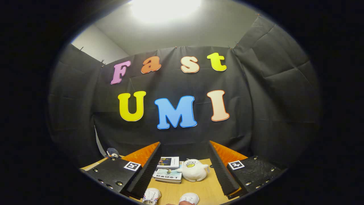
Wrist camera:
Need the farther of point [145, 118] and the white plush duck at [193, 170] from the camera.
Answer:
point [145, 118]
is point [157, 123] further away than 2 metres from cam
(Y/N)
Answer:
N
